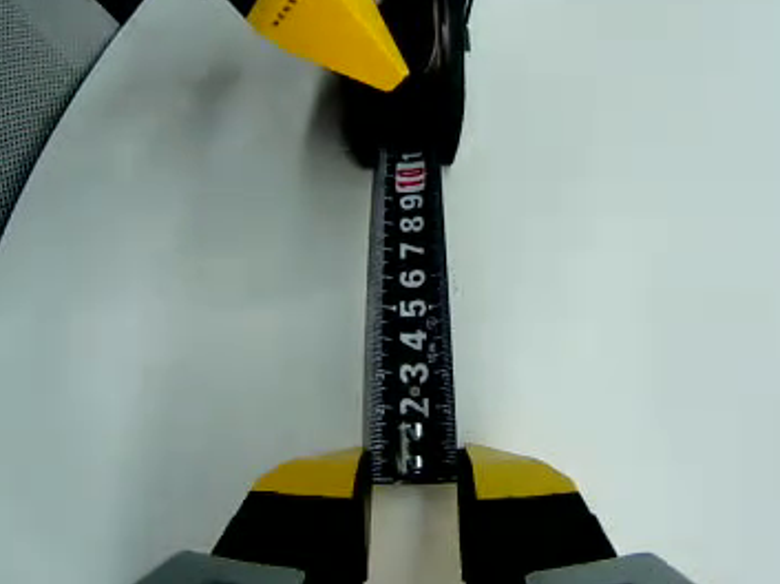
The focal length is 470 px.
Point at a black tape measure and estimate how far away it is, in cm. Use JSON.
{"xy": [412, 421], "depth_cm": 11.4}
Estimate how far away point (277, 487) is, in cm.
8.3
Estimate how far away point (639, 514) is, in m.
0.109
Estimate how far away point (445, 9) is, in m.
0.138
